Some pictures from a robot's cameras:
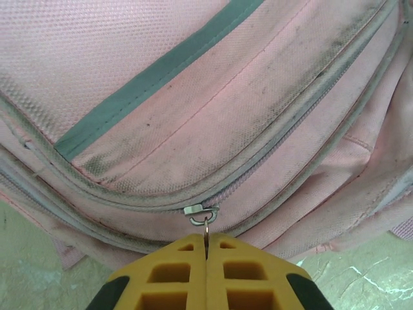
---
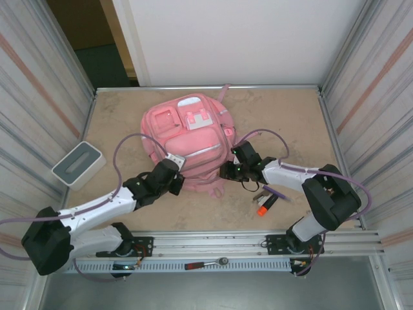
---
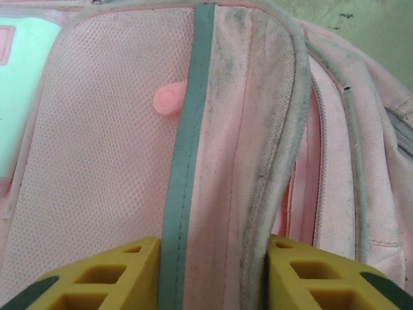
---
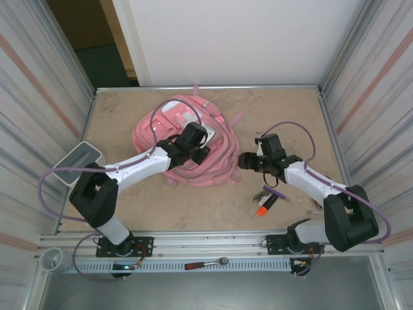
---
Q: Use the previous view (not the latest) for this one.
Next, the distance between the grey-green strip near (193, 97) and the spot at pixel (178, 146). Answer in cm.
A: roughly 2.0 cm
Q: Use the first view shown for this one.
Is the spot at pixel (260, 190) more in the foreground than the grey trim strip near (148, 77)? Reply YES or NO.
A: NO
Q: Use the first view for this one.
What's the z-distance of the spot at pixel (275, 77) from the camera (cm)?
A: Approximately 11.4 cm.
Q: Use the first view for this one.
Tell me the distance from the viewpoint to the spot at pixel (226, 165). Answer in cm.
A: The depth is 10.5 cm.
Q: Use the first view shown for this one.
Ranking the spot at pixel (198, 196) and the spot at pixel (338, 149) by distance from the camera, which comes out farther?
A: The spot at pixel (338, 149) is the farther one.
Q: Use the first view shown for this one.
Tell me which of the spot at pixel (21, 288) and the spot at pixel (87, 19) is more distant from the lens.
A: I'd go with the spot at pixel (21, 288).
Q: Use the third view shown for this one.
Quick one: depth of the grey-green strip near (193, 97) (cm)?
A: Somewhere near 9.6 cm.
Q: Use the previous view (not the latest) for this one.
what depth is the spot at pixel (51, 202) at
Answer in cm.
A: Roughly 11.0 cm from the viewpoint.
